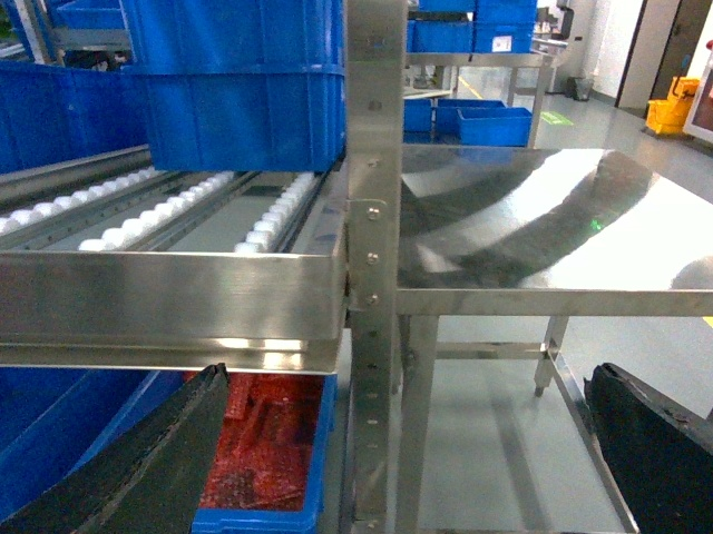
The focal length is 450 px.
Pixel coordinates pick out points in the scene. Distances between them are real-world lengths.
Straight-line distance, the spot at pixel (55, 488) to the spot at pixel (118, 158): 89 centimeters.
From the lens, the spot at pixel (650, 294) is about 51 centimeters away.
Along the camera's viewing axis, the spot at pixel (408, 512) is 78 centimeters out.
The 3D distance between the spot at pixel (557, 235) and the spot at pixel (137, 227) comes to 54 centimeters.
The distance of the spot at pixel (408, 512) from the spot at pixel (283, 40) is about 80 centimeters.
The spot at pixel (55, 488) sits 6 centimeters from the camera.
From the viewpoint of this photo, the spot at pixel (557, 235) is 64 centimeters away.
